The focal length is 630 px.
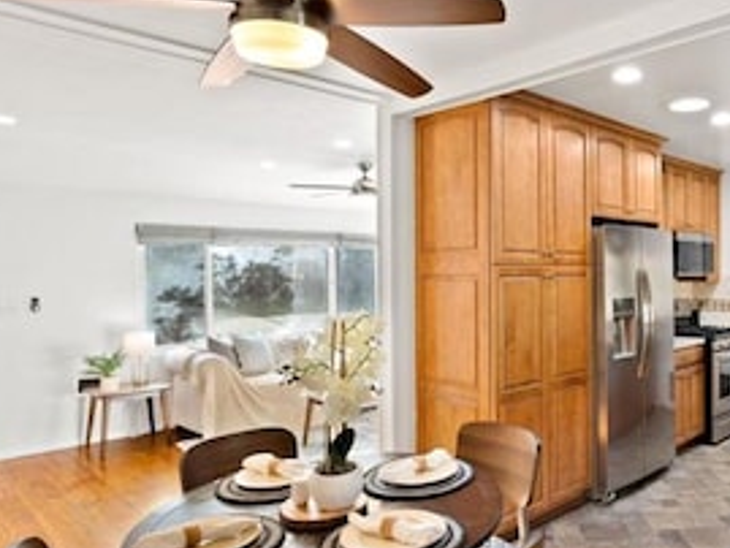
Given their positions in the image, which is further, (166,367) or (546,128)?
(166,367)

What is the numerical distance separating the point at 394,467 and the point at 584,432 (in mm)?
1842

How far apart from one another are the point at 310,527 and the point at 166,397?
466 centimetres

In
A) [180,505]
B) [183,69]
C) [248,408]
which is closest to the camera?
[180,505]

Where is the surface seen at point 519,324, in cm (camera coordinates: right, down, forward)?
(85, 26, 325)

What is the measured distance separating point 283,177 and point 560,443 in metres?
3.65

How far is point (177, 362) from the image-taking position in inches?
242

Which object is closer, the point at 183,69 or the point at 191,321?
the point at 183,69

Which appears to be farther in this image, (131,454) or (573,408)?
(131,454)

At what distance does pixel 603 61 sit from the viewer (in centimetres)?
239

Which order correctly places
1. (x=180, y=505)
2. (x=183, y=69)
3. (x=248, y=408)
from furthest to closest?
(x=248, y=408)
(x=183, y=69)
(x=180, y=505)

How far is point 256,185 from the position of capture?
636cm

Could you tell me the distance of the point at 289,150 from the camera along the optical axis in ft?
16.4

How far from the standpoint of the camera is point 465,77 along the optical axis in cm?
299

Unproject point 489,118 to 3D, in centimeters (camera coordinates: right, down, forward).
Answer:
(66, -79, 312)

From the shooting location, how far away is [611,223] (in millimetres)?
3704

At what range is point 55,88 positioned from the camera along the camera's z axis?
365 cm

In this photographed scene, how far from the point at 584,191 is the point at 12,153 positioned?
4009mm

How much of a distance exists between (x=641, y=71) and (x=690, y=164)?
2.57 metres

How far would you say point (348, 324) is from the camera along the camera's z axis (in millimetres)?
1962

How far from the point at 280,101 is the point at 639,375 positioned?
2693mm

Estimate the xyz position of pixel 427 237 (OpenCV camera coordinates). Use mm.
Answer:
(395, -208, 3541)

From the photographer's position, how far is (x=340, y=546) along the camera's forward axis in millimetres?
1645
